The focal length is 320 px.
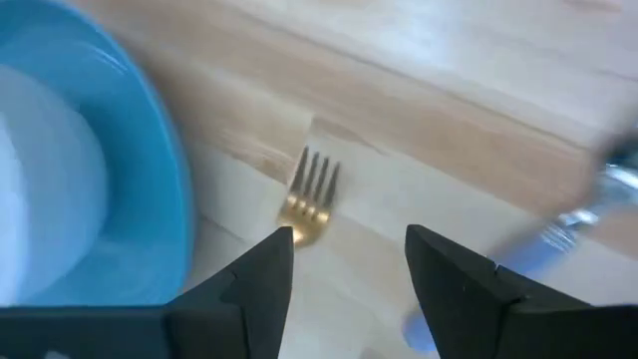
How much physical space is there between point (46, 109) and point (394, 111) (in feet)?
0.579

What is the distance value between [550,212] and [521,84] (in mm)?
60

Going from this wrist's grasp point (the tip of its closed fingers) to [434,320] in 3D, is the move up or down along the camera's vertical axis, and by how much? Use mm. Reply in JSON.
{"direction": "down", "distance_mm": 19}

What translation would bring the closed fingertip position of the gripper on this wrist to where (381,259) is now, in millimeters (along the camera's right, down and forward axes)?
(23, 25, 67)

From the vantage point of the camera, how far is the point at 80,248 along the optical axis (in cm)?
17.6

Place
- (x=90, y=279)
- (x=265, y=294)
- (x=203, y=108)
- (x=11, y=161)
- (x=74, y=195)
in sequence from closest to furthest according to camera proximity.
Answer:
(x=265, y=294) → (x=11, y=161) → (x=74, y=195) → (x=203, y=108) → (x=90, y=279)

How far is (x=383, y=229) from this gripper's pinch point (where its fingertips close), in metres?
0.068

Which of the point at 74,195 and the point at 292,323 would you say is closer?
the point at 74,195

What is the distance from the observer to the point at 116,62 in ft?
0.679

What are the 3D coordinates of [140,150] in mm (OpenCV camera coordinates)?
(-118, -20, 210)

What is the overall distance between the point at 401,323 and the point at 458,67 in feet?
0.447

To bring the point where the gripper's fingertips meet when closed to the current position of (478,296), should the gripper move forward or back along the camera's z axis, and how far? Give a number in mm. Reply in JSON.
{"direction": "back", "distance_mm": 43}

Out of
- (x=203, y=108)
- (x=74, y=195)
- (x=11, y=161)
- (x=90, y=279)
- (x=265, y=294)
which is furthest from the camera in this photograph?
(x=90, y=279)

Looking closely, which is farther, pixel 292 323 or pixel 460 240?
pixel 292 323

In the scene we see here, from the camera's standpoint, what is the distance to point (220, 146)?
19.9cm

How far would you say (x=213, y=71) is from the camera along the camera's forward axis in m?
0.193

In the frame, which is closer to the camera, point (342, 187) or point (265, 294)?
point (265, 294)

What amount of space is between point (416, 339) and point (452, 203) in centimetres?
7.8

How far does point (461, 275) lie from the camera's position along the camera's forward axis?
72 millimetres

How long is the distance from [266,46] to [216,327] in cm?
16.6

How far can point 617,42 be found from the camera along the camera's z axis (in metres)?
0.131

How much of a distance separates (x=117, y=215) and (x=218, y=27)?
14.5 centimetres

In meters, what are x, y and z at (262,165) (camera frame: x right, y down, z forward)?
(-0.034, -0.009, 0.191)

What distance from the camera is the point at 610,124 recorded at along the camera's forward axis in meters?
0.135

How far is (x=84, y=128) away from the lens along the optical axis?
185 millimetres

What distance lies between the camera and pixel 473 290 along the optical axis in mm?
67

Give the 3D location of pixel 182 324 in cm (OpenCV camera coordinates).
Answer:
(-1.6, 1.6, 3.6)
